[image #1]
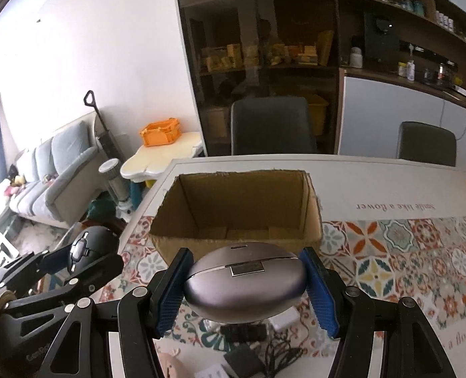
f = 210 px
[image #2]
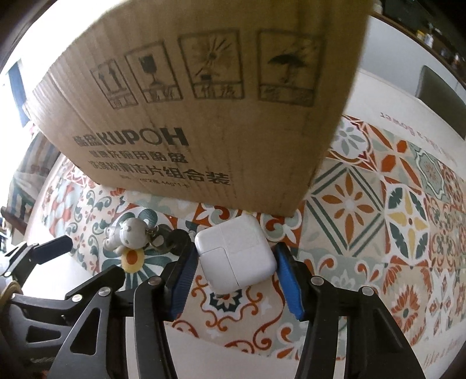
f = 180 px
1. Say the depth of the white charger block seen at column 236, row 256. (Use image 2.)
~104 millimetres
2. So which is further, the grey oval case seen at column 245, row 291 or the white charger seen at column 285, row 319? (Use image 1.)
the white charger
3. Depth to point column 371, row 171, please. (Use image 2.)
~156 millimetres
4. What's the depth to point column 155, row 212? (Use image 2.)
~157 millimetres
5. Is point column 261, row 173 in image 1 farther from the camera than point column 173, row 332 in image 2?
yes
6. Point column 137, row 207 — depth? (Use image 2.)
~161 millimetres
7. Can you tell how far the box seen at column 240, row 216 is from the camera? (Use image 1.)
~396 millimetres
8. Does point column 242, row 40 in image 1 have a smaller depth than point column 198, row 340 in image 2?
no
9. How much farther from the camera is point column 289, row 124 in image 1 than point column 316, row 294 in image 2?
821 millimetres
